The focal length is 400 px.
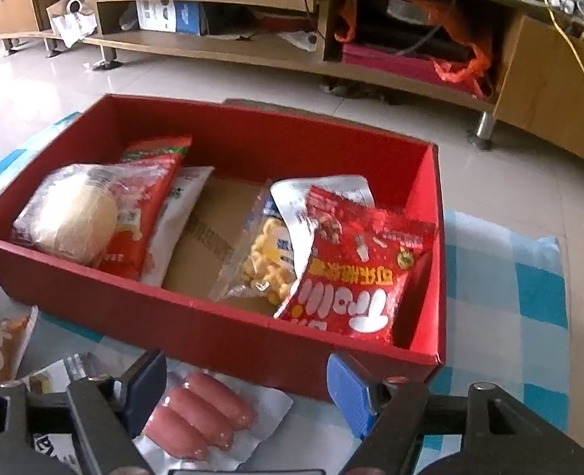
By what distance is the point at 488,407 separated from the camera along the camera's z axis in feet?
0.25

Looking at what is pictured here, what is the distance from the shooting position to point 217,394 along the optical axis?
0.20m

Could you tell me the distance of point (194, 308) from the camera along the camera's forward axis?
0.17 meters

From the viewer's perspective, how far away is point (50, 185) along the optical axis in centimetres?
23.1

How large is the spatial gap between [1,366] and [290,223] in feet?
0.65

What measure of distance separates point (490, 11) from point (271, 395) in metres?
0.94

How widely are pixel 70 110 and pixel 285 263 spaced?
98.9 cm

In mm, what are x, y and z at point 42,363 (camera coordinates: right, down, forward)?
(-156, 78, 210)

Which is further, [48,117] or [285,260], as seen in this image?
[48,117]

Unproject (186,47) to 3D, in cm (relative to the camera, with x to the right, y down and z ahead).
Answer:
(-25.7, -49.2, 92.7)

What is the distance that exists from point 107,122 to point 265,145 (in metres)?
0.14

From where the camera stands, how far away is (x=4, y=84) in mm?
1128

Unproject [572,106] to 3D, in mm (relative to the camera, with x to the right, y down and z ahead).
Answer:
(564, -267, 627)

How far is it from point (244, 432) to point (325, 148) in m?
0.21

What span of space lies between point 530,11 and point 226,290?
77.7 centimetres

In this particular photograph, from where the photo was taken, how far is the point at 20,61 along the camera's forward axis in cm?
126.2

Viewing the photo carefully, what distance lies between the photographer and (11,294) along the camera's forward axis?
232mm

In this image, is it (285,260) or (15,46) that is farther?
(15,46)

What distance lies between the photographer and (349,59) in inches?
32.52

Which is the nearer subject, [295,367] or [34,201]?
[295,367]

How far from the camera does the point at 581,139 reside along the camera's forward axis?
0.66 metres

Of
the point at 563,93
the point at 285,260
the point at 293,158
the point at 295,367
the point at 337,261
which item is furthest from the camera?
the point at 563,93

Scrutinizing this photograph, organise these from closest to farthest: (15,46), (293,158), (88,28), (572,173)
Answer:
(293,158) < (572,173) < (88,28) < (15,46)
